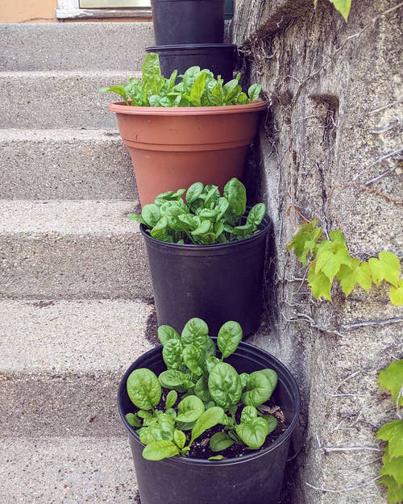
| the spinach plant at (182,88) span | 0.37 metres |
| deeper object, the black pot with spinach at (207,256) vs the green ivy leaf at (305,240) | the black pot with spinach |
| depth of the terracotta pot at (186,143) | 1.57 metres |
